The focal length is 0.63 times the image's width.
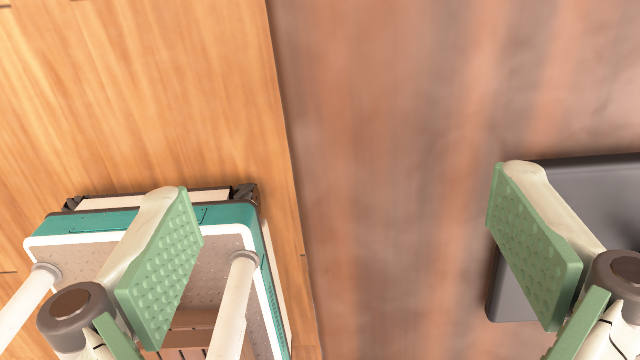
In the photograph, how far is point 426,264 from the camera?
280 mm

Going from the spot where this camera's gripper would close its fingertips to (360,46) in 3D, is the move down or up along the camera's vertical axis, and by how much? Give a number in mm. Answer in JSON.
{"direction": "up", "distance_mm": 73}

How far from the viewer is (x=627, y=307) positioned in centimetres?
8.2

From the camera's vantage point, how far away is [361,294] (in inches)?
11.70

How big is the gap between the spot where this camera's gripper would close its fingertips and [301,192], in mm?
115

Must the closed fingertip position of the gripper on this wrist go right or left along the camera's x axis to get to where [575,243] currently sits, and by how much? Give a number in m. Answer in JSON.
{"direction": "right", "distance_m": 0.053}

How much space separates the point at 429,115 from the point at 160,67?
937 millimetres

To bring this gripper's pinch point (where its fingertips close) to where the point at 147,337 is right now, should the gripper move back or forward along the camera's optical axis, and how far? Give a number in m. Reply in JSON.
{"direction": "back", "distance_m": 0.031}

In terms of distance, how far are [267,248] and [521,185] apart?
3.646 ft

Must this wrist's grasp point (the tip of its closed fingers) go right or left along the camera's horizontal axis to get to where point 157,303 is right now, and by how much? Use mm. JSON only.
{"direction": "left", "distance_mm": 49}

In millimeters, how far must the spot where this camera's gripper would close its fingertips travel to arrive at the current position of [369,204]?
119

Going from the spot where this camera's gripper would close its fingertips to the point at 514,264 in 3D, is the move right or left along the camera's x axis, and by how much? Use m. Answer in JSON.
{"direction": "right", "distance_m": 0.049}

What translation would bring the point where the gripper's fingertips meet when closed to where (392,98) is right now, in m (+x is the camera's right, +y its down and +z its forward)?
(0.032, -0.050, 0.078)

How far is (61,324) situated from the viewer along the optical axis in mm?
88

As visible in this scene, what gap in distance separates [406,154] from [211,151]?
0.97m

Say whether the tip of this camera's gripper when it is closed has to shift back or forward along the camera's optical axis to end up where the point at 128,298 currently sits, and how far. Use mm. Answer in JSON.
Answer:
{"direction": "back", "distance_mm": 39}

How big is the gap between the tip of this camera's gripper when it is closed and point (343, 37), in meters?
0.10

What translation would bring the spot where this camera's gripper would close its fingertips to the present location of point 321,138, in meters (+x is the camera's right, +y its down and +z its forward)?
(-0.005, -0.031, 0.092)

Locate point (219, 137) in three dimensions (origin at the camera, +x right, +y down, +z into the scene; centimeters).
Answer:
(-27.1, -11.5, 110.8)

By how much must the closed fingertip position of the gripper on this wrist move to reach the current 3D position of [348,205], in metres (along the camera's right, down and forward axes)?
(0.011, 0.008, 0.117)
